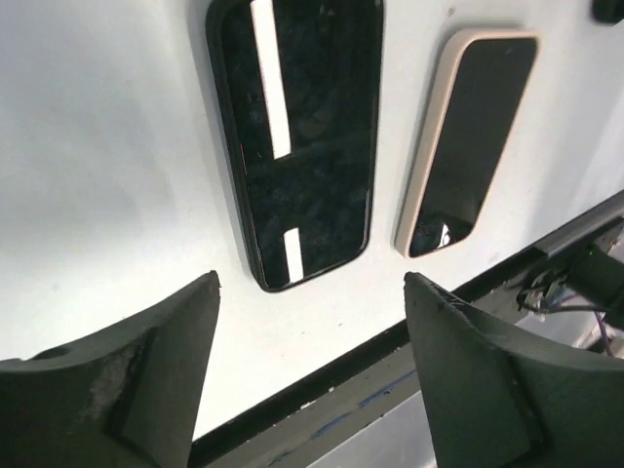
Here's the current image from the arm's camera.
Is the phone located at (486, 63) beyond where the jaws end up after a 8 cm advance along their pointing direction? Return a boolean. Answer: True
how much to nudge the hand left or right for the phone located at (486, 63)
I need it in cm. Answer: For the phone located at (486, 63): 9.6 cm right.
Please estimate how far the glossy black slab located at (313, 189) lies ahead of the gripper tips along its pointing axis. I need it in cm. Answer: The glossy black slab located at (313, 189): 6.0 cm.
